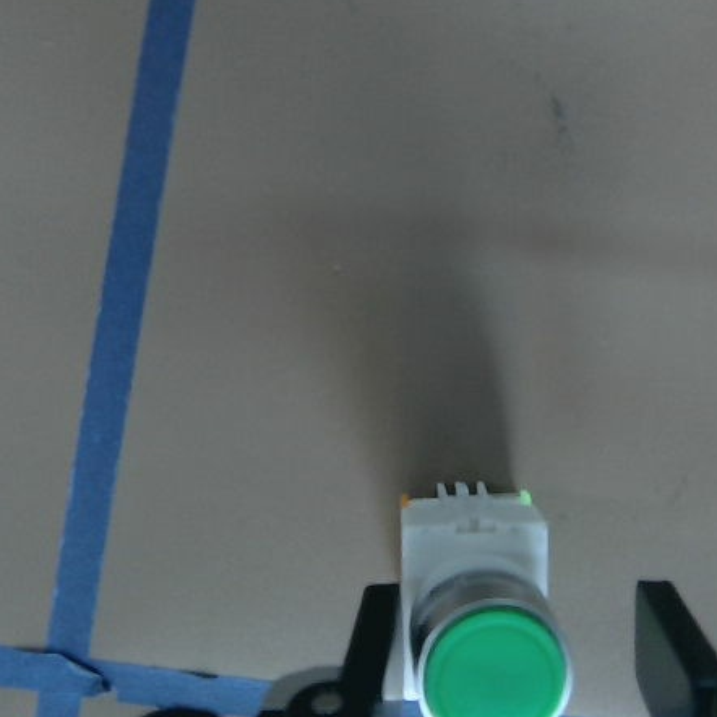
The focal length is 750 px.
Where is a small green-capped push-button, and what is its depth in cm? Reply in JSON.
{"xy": [495, 682], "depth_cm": 13.1}
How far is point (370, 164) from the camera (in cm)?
17.8
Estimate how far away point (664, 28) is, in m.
0.18
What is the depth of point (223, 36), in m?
0.17
